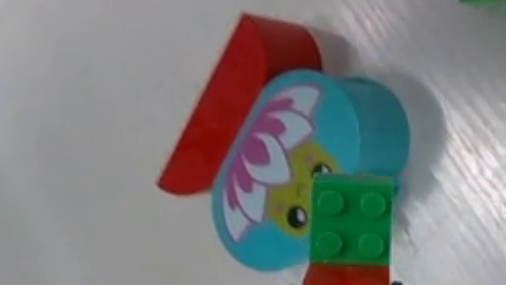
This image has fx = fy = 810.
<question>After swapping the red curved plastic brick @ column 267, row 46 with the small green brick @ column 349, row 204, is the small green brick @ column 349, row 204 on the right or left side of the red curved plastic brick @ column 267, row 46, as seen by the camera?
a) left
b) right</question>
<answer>a) left</answer>
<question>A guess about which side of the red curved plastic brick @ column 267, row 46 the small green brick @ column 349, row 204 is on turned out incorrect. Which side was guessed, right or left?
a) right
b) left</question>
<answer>b) left</answer>
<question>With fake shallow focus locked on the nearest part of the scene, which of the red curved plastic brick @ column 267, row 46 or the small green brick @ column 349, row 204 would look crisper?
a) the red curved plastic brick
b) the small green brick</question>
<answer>b) the small green brick</answer>
